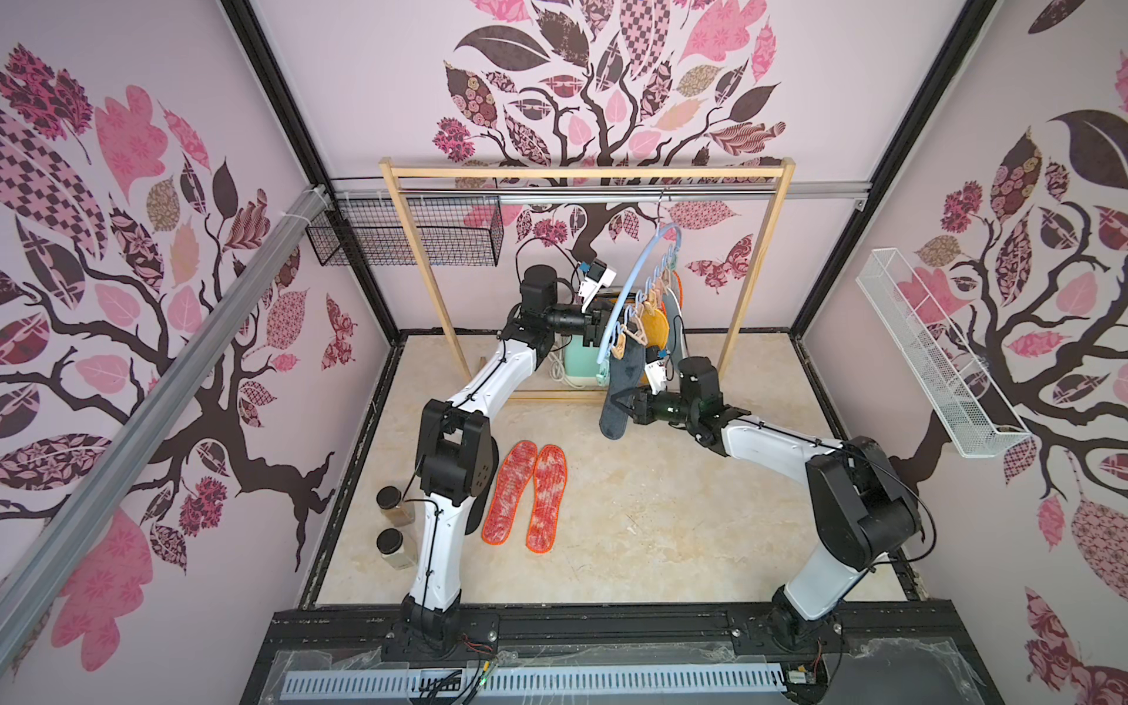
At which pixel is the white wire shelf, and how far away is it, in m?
(971, 406), 0.682 m
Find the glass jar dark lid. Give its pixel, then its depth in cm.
(398, 512), 82.3 cm
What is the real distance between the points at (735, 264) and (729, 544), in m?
0.693
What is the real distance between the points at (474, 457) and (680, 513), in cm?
51.7
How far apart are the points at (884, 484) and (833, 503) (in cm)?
6.9
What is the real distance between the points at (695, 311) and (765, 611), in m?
0.689
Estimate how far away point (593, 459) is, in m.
0.988
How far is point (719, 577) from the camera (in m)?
0.825
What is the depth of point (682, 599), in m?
0.802
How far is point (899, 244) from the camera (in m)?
0.886
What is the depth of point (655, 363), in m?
0.811
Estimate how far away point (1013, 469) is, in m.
0.668
